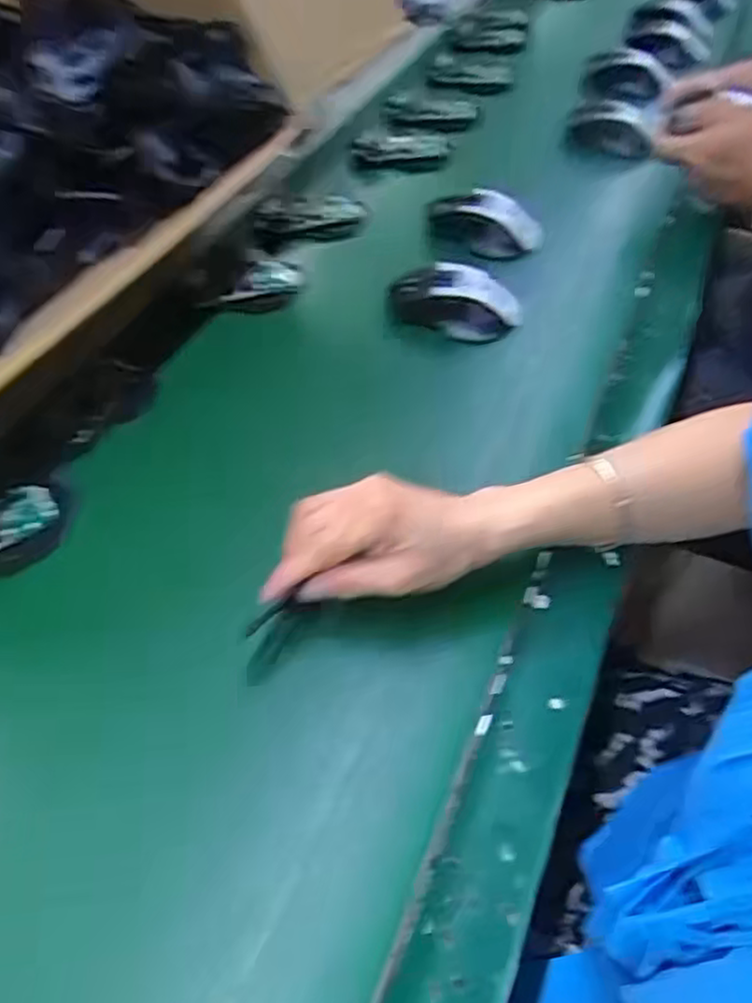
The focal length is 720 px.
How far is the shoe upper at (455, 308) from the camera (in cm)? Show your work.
Edges: (391, 283), (520, 323)
Real size ≈ 12.0 cm
Size in pixels = √((520 - 391)² + (323 - 283)²) = 135 px
Depth = focal length · real size / size in pixels = 720 · 12.0 / 135 = 64.0 cm
